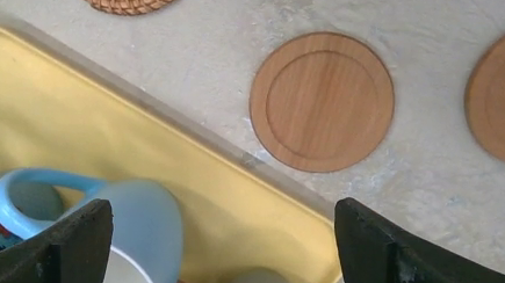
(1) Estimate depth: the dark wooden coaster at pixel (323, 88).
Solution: 0.285 m.
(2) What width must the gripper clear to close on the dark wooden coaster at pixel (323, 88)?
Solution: 0.089 m.
